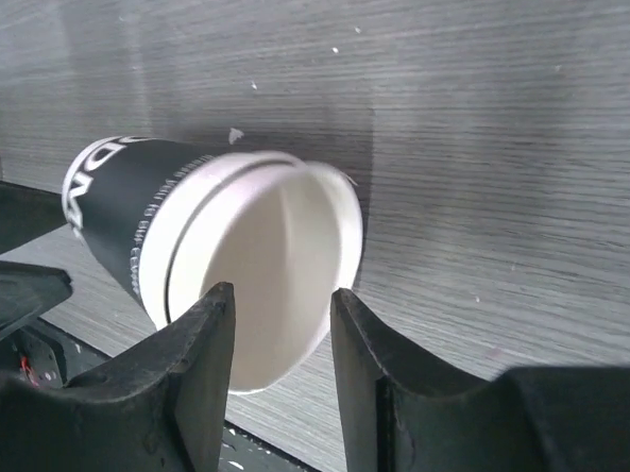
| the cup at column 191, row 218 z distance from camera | 14.7 cm |
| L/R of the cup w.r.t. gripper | left |
